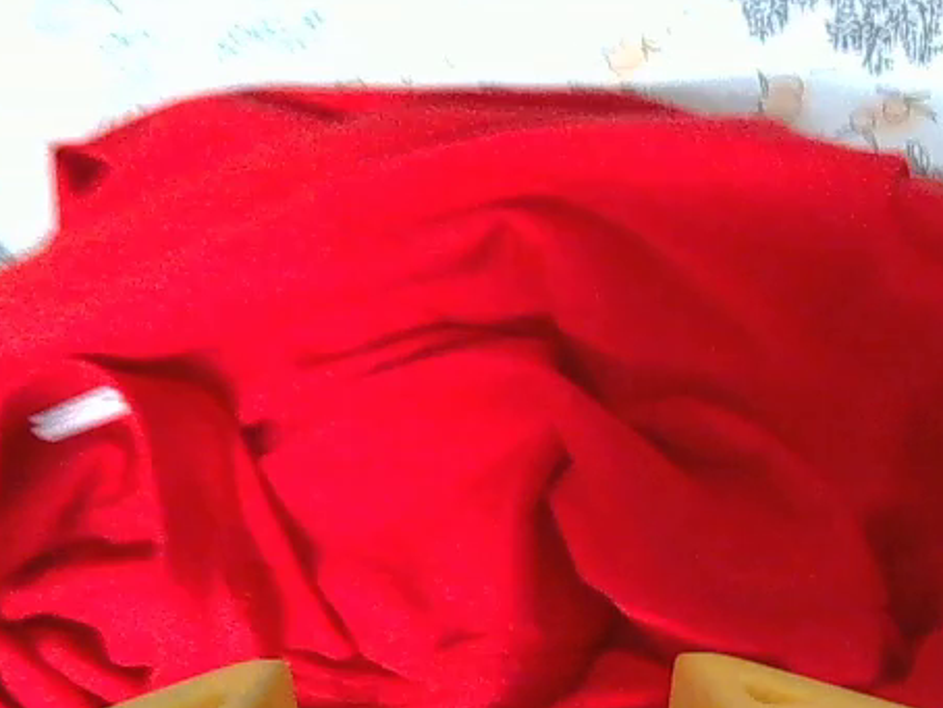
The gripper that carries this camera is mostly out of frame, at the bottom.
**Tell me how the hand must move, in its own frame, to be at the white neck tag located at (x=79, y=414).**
105 mm left, 26 mm down, 122 mm forward

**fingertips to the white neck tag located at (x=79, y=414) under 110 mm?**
no

